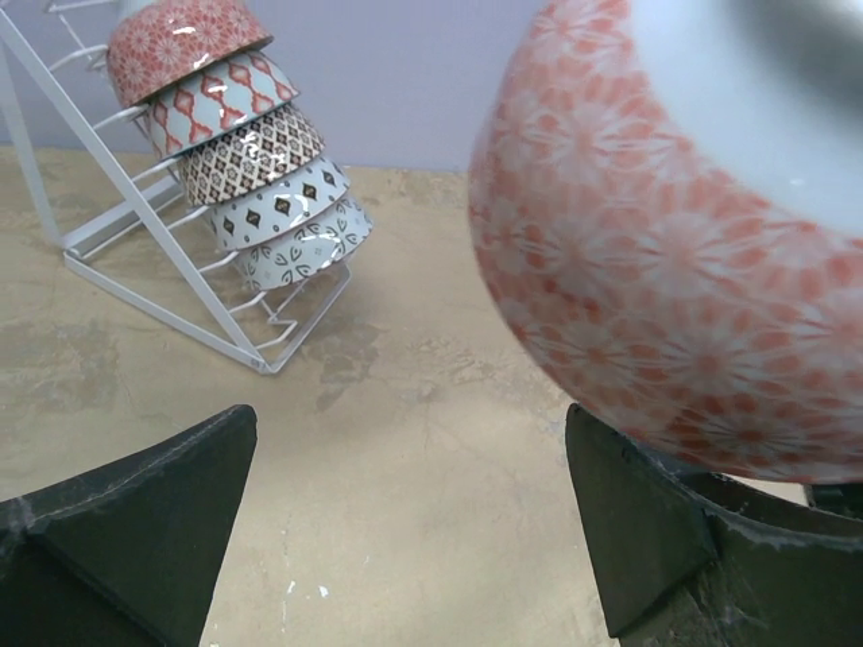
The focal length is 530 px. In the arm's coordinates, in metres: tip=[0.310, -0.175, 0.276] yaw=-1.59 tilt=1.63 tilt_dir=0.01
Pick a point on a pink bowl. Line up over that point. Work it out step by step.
Pink bowl: at (674, 256)
Spot straight below the gripper: below the image
Error right in the image: about 0.003 m
Error up in the image: about -0.036 m, after correcting for the viewing angle (in raw pixels, the point is above the landing spot)
Image right, in the arm's axes = (cos(yaw), sin(yaw)) = (cos(-1.59), sin(-1.59)) = (-0.019, -1.000)
Image up, in the arm's axes = (-sin(yaw), cos(yaw)) = (1.000, -0.019)
Move = error right * image right + error up * image up = 0.003 * (-0.019, -1.000) + (-0.036) * (1.000, -0.019) = (-0.036, -0.002) m
Goal = tip + move = (0.310, -0.175) + (-0.036, -0.002) = (0.274, -0.177) m
Length of the move = sqrt((-0.036)^2 + (-0.002)^2) = 0.036 m
Lined up already (within 0.02 m)? 0.036 >= 0.02, so no
